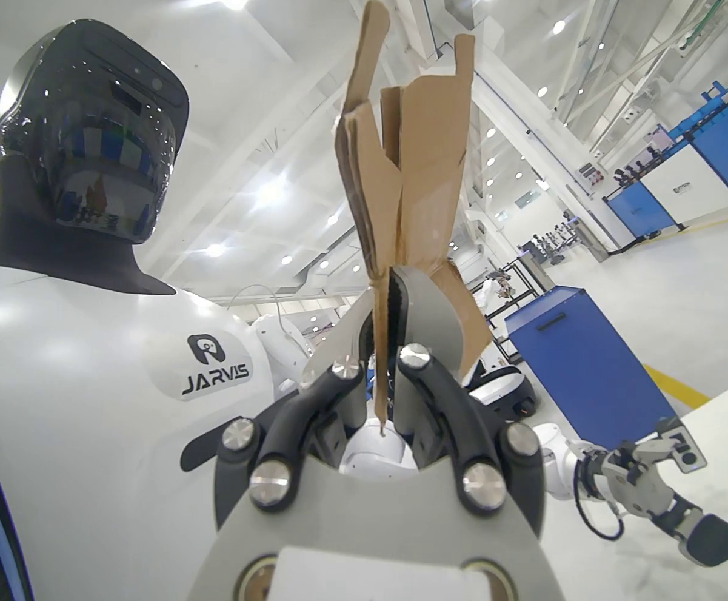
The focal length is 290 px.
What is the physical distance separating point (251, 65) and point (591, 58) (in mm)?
5221

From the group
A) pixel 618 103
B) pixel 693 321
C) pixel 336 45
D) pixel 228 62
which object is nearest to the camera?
pixel 693 321

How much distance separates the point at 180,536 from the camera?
0.20 m

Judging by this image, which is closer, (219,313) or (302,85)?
(219,313)

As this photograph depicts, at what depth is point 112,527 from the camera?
16.7cm

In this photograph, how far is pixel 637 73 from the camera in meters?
4.09

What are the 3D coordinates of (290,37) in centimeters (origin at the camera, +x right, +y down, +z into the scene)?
(-92.9, -333.3, 345.3)

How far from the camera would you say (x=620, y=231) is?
15.241 feet

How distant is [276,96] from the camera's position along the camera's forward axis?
12.460ft

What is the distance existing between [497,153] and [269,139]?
4421mm

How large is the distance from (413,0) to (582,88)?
3.52m

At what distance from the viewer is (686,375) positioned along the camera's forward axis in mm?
1658

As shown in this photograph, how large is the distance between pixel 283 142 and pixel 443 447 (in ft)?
16.56

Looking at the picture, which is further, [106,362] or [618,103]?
[618,103]

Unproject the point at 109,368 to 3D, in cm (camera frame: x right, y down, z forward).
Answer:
(-16.7, 4.5, 18.9)

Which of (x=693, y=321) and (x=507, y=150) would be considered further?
(x=507, y=150)

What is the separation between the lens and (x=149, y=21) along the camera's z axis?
2.52 meters

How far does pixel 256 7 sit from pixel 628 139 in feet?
19.81

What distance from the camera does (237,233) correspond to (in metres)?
4.94

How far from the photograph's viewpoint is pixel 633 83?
13.892 feet

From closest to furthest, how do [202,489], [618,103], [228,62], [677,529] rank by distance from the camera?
[202,489], [677,529], [228,62], [618,103]

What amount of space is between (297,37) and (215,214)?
104.82 inches

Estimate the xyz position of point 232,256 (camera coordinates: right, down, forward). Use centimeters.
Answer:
(-232.2, -78.8, 525.0)
